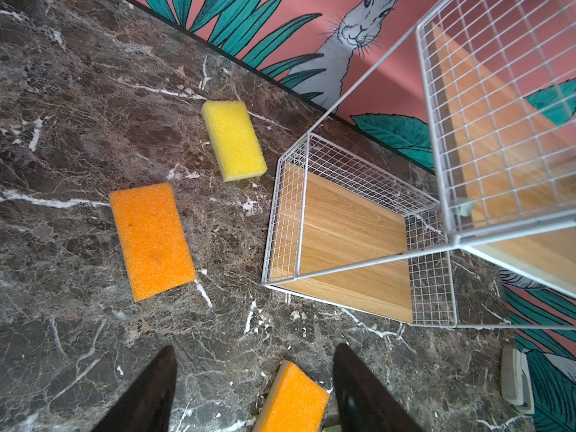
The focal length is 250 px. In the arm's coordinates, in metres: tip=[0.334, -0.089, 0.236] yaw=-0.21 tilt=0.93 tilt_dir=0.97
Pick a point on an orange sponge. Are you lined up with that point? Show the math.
Orange sponge: at (154, 247)
Where the gripper would land if lowered vertically: (164, 333)
Gap right in the image ≈ -0.023 m
Gap up in the image ≈ 0.085 m
Image right, in the arm's axes = (cos(yaw), sin(yaw)) = (cos(-0.21), sin(-0.21)) = (0.978, -0.208)
Image up, in the arm's axes = (-sin(yaw), cos(yaw)) = (0.208, 0.978)
Move = gap right × image right + gap up × image up = -0.023 × (0.978, -0.208) + 0.085 × (0.208, 0.978) = (-0.005, 0.088) m
Target = tip + move = (0.334, -0.089) + (-0.005, 0.088) = (0.329, -0.001) m
Distance to move = √((-0.005)² + 0.088²) = 0.088 m
Lined up (within 0.02 m)? 0.088 ≥ 0.02, so no
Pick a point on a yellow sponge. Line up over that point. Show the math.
Yellow sponge: at (234, 140)
Where the gripper would land if lowered vertically: (164, 333)
Gap right in the image ≈ 0.067 m
Gap up in the image ≈ 0.244 m
Image right, in the arm's axes = (cos(yaw), sin(yaw)) = (cos(-0.21), sin(-0.21)) = (0.978, -0.208)
Image up, in the arm's axes = (-sin(yaw), cos(yaw)) = (0.208, 0.978)
Move = gap right × image right + gap up × image up = 0.067 × (0.978, -0.208) + 0.244 × (0.208, 0.978) = (0.116, 0.225) m
Target = tip + move = (0.334, -0.089) + (0.116, 0.225) = (0.450, 0.136) m
Distance to move = √(0.116² + 0.225²) = 0.253 m
Lined up before the move (within 0.02 m)? 0.253 ≥ 0.02, so no
